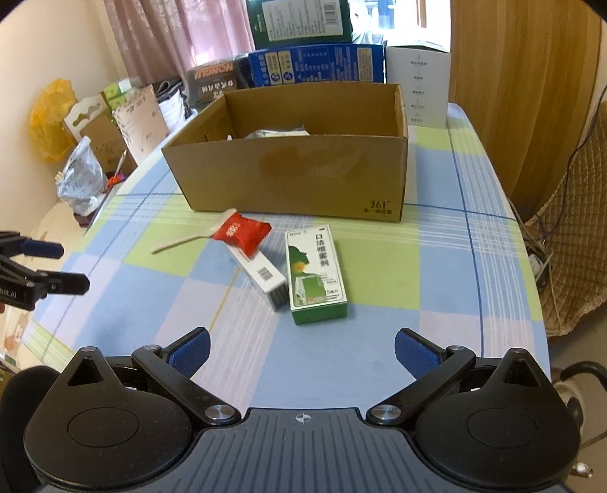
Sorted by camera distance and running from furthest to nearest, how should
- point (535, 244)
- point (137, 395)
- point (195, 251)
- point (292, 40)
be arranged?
point (535, 244), point (292, 40), point (195, 251), point (137, 395)

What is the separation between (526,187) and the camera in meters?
0.667

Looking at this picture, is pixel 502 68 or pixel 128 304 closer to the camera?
pixel 128 304

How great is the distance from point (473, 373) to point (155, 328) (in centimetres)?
32.7

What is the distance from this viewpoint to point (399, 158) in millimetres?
275

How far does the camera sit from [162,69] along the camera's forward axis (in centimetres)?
124.2

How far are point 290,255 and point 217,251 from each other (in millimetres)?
115

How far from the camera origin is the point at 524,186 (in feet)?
2.180

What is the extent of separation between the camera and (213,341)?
284 mm

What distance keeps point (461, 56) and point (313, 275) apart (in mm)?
636

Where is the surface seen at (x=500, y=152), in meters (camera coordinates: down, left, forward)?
(-0.310, -0.569, 0.619)

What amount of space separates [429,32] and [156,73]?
1489 millimetres

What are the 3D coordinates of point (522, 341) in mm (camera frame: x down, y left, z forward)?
(85, -233, 223)

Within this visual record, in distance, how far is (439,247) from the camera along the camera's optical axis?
316 millimetres

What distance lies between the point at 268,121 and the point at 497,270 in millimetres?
443

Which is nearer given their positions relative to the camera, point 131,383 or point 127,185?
point 131,383

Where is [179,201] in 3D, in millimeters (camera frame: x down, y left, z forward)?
(-104, 212, 453)

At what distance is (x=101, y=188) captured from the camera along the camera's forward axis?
960 millimetres

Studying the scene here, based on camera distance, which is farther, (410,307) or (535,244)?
(535,244)

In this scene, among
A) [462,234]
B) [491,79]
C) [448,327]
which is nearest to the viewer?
[448,327]

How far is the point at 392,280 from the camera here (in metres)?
0.300

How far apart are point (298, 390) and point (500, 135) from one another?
0.791m

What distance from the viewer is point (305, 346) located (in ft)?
0.881
